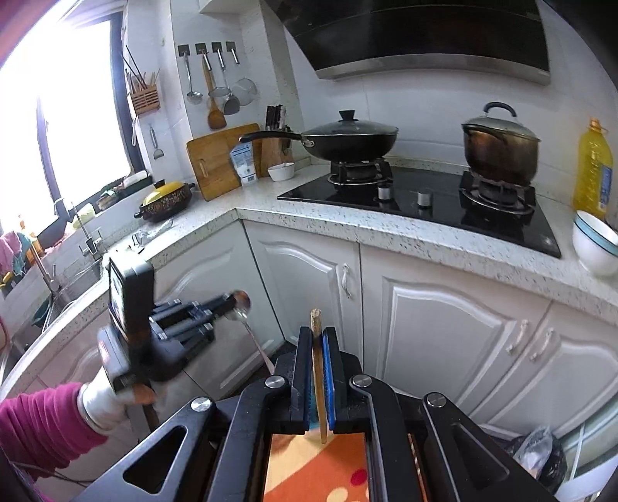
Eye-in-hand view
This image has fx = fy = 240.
The range from the camera to point (x=470, y=380) is 500 millimetres.
From the lens, point (x=457, y=390) is about 555 millimetres away.
As the crow flies, point (x=239, y=357) to point (x=499, y=160) is 1131 millimetres.
